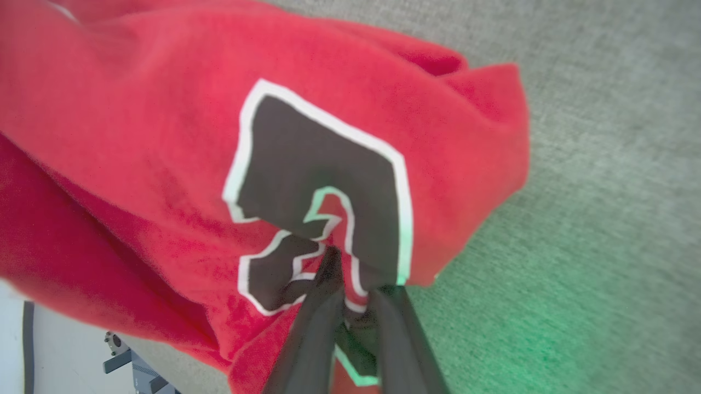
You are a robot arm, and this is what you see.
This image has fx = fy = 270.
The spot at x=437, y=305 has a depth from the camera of 9 centimetres.
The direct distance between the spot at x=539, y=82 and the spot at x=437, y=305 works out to 7 centimetres.
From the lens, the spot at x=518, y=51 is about 7 centimetres away.
